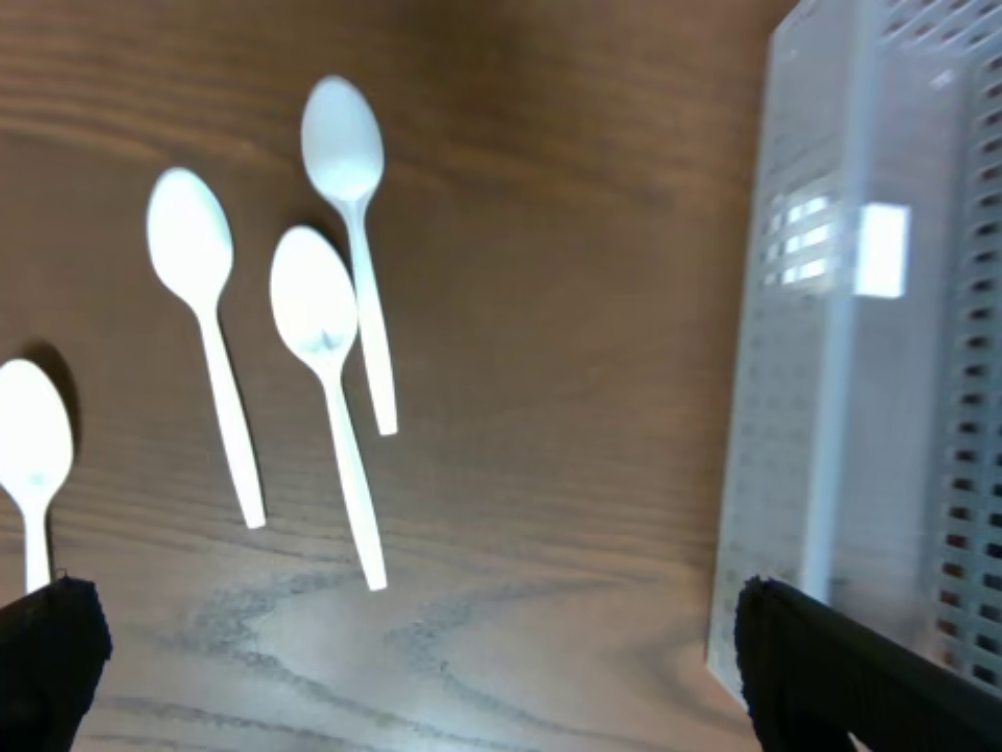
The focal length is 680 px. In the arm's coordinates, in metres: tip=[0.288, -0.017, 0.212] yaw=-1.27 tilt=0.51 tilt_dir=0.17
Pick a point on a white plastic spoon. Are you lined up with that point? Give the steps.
White plastic spoon: at (339, 128)
Where the gripper would land: (374, 473)
Gap right in the picture ≈ -0.019 m
Gap up in the picture ≈ 0.160 m
Picture right, in the arm's axes = (cos(yaw), sin(yaw)) = (cos(-1.27), sin(-1.27)) = (0.296, -0.955)
Picture up, in the arm's axes = (-sin(yaw), cos(yaw)) = (0.955, 0.296)
Move = gap right × picture right + gap up × picture up = -0.019 × (0.296, -0.955) + 0.160 × (0.955, 0.296) = (0.147, 0.066) m
New position = tip + move = (0.288, -0.017) + (0.147, 0.066) = (0.435, 0.049) m
Length of the move = √(0.147² + 0.066²) = 0.161 m
Lined up (within 0.02 m)? 0.161 ≥ 0.02, so no
